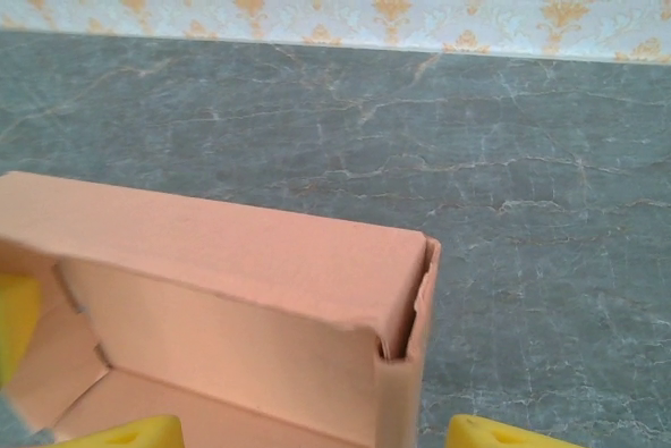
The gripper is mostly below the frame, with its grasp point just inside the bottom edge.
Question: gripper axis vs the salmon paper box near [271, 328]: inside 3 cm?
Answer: yes

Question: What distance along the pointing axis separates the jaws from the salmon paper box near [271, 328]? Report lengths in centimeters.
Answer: I'd say 5.7 cm.

